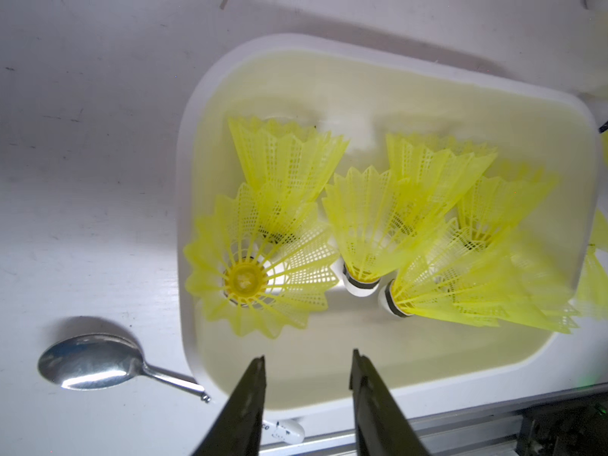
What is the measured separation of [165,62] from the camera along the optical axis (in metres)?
0.14

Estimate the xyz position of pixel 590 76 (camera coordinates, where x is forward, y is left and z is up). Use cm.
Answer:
(21.7, -25.6, 12.7)

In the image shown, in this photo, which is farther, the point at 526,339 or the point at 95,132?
the point at 526,339

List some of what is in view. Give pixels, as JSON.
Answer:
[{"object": "storage box", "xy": [185, 166]}]

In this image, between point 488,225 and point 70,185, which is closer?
point 70,185

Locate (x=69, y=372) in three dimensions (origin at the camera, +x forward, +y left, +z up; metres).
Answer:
(0.151, 0.134, -0.077)

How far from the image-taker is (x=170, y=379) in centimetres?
17.5

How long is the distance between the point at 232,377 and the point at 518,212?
194 mm

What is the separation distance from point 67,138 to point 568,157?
0.29 meters

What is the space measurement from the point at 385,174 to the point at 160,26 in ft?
0.48

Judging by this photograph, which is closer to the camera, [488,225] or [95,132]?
[95,132]

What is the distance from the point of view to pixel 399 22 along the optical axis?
0.549 feet

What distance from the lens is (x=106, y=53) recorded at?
13.5 centimetres

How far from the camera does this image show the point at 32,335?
0.496ft

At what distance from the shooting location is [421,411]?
0.24 metres

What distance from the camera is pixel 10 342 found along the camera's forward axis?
149 mm

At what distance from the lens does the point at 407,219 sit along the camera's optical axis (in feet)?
0.51

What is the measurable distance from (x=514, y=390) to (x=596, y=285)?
0.14 metres
